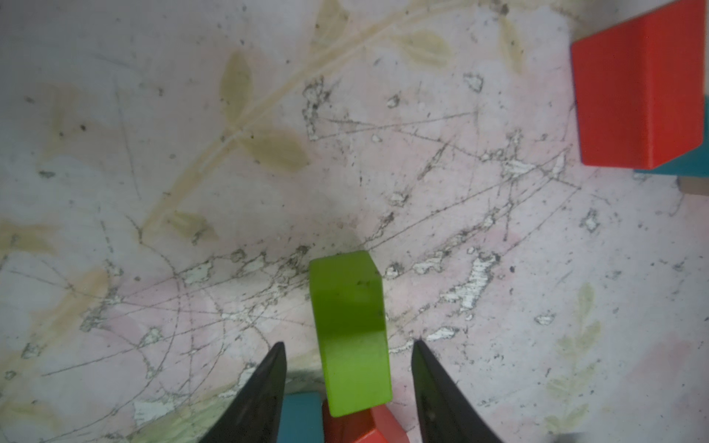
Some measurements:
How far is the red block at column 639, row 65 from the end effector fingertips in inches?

6.3

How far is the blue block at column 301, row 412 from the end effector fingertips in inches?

2.5

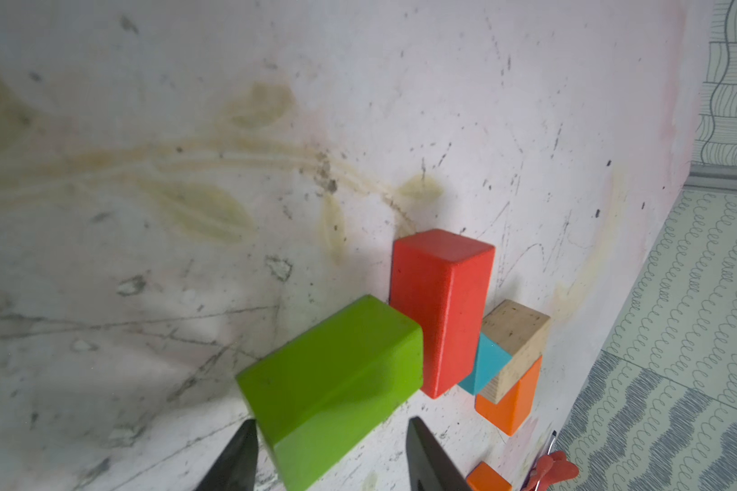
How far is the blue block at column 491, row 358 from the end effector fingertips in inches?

4.0

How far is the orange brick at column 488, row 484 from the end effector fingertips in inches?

11.1

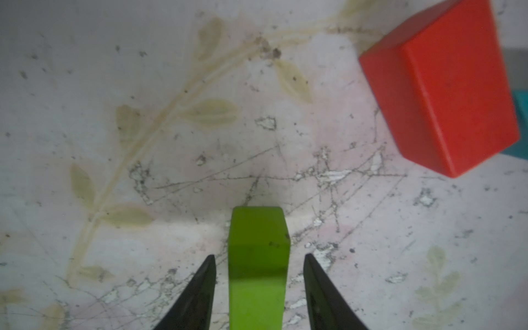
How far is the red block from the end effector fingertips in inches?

4.2

